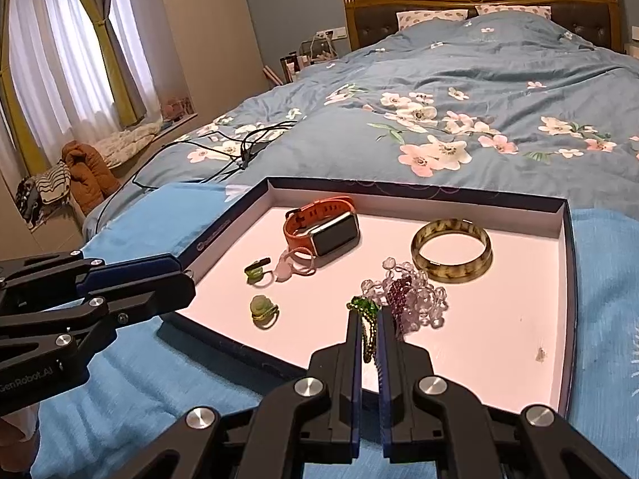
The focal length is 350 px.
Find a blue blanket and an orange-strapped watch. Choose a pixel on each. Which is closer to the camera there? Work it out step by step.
Blue blanket: pixel (506, 100), depth ≈ 83.9 cm
Orange-strapped watch: pixel (324, 225), depth ≈ 27.8 cm
Compare the depths: 27.8 < 83.9
Closer to the camera: orange-strapped watch
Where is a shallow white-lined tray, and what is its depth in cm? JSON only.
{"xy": [503, 342], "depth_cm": 19.2}
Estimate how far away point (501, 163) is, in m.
0.531
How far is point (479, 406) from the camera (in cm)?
7.1
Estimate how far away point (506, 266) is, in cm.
24.0
